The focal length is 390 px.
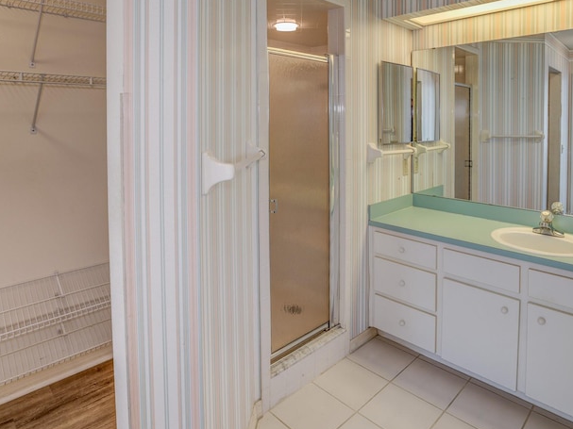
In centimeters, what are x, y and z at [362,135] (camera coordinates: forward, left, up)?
(242, -47, 49)

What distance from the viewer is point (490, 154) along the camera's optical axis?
8.04 feet

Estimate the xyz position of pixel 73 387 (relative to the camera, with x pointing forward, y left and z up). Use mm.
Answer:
(2202, 1185, -965)

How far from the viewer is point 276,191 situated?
2194mm

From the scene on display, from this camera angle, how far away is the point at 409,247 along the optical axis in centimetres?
234

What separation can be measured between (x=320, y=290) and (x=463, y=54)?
1738mm

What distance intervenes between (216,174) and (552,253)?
1.82 meters

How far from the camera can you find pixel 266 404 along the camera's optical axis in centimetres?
203

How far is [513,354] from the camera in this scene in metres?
1.94

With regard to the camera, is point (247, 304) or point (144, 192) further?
point (247, 304)

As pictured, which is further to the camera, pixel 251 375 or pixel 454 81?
pixel 454 81

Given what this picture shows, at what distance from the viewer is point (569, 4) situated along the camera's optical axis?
204 cm

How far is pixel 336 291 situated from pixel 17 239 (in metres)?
1.83

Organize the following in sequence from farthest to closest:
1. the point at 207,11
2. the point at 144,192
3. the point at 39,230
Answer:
the point at 39,230 > the point at 207,11 > the point at 144,192

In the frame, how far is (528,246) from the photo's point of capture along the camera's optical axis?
2.13 m

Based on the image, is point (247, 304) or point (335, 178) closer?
point (247, 304)

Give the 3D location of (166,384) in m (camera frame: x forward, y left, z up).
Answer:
(0.86, 0.26, -0.37)

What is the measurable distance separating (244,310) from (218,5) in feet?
3.62

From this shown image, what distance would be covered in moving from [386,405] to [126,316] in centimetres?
172

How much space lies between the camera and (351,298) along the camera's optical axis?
2503 mm

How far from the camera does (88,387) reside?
221 cm

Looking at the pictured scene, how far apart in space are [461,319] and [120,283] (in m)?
1.90

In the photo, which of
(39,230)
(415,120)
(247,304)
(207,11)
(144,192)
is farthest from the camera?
(415,120)
